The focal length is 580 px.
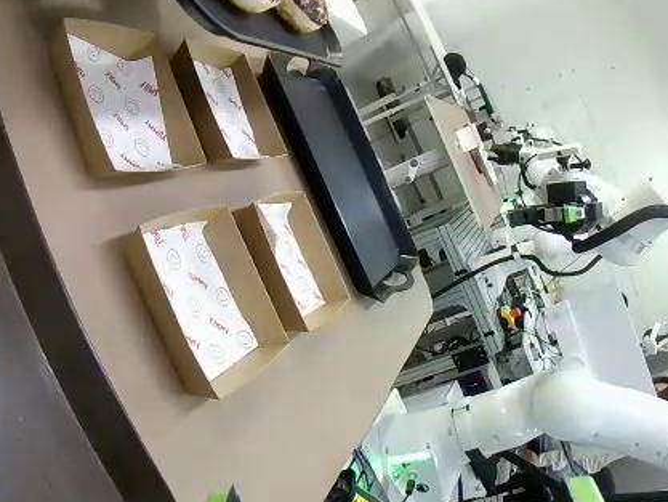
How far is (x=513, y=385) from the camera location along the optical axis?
3.152ft

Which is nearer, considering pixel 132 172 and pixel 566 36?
pixel 132 172

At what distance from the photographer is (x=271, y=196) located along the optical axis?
2.041 ft

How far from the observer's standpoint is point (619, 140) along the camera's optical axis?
13.261ft

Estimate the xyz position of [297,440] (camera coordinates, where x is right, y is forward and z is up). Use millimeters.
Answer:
(-37, 533, -179)

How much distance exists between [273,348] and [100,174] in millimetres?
223

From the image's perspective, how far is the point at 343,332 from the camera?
0.71 m

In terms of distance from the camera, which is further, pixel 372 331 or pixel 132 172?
pixel 372 331

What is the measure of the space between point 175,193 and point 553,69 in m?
4.21

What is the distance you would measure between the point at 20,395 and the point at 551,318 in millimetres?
2623

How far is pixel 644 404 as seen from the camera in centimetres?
81.8

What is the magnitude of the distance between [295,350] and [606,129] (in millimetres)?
4186

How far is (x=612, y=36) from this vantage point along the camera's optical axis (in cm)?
387.2

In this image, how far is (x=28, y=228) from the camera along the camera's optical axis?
0.33 m

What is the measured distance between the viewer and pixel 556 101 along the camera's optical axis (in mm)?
4122

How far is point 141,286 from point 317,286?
11.84 inches

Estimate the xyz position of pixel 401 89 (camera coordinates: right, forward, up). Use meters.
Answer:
(0.471, 4.108, 1.186)

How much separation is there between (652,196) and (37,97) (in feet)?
2.90

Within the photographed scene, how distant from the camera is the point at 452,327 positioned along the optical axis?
8.516 ft

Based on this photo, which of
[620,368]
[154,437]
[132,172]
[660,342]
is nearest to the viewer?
[154,437]

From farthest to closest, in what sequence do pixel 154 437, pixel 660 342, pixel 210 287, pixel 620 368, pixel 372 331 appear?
pixel 660 342 → pixel 620 368 → pixel 372 331 → pixel 210 287 → pixel 154 437

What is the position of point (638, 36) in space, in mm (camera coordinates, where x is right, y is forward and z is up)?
(2257, 3795, 1699)

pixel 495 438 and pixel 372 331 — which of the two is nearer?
pixel 372 331
